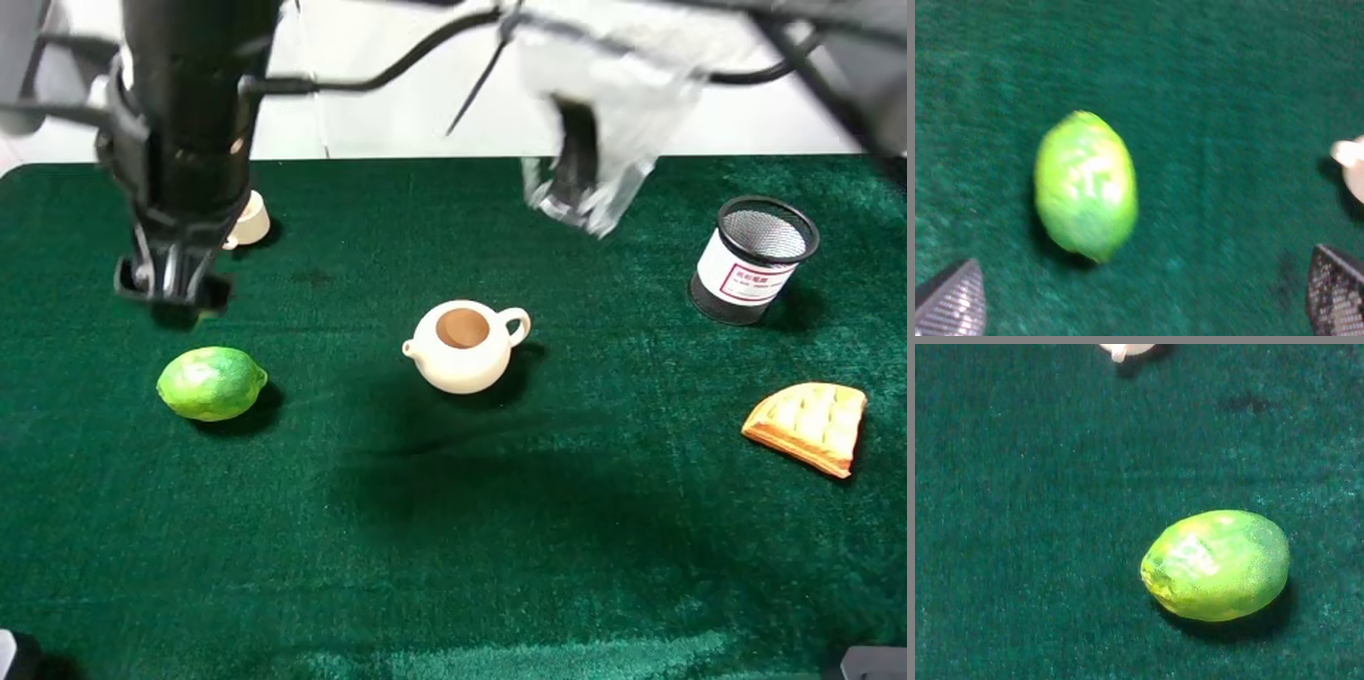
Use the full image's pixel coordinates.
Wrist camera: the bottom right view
1. Please tell me the depth of the fruit @ (1217, 564) as seen from the camera. Tell me briefly.
The camera is 34.4 cm from the fruit @ (1217, 564).
2. will need to grip the fruit @ (1217, 564), how wide is it
Tell me briefly.
Looks like 10.1 cm.
